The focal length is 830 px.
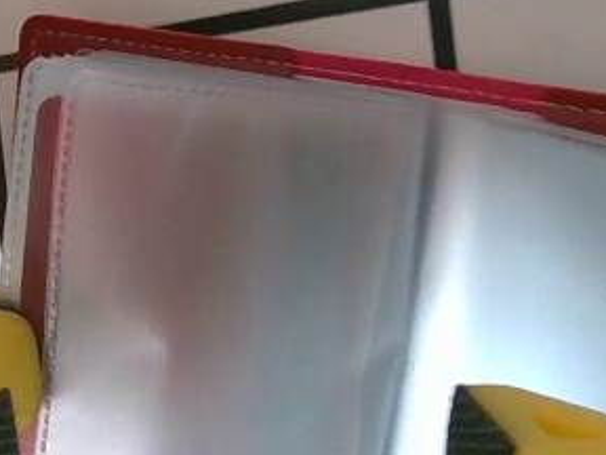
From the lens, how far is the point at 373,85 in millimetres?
144

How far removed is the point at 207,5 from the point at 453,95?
0.050 meters

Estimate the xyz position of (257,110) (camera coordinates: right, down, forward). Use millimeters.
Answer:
(-7, -18, 125)

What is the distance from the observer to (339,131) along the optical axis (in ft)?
0.427

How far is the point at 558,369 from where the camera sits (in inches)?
5.24

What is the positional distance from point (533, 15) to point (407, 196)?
0.035 m

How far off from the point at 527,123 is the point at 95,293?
0.072m

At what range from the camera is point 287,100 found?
0.127 meters

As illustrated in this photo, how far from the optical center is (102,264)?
122 millimetres

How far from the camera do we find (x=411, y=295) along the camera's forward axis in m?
0.138

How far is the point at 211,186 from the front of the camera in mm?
126

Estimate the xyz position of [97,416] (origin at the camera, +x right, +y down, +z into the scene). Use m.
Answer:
(-0.031, 0.028, 0.128)

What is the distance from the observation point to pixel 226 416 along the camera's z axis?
135 mm

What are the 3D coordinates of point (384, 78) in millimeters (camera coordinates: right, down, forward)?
(14, -26, 144)

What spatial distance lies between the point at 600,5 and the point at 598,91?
1.3 cm

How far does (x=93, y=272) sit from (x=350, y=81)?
56 mm

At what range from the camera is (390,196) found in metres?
0.134
